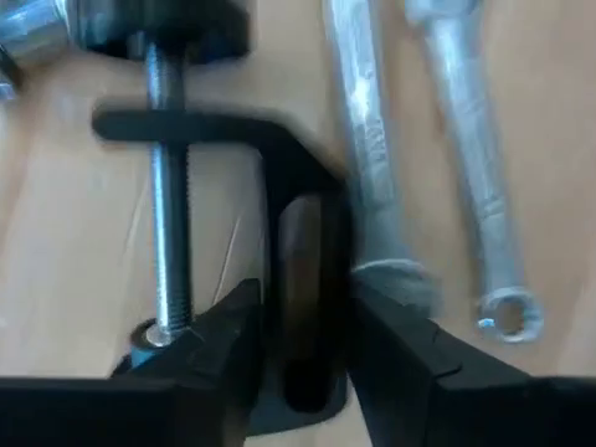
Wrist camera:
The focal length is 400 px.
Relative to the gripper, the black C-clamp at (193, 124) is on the left.
